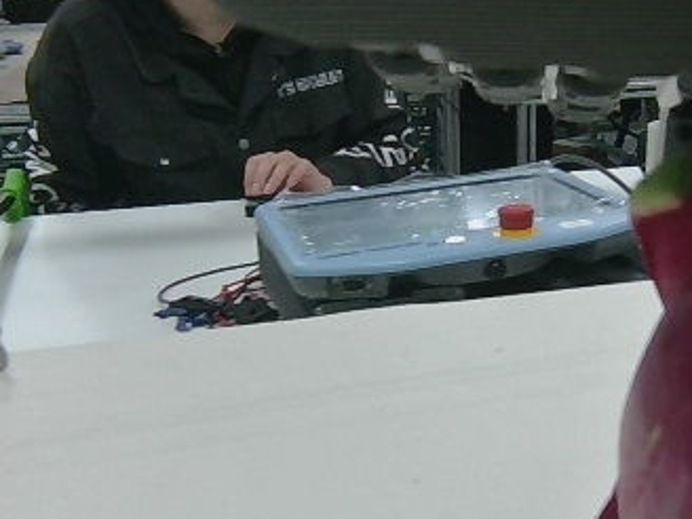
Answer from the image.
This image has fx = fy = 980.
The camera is 23.6 centimeters above the table.
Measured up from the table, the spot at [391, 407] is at 0.0 centimeters.
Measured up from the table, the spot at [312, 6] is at 22.9 centimeters.
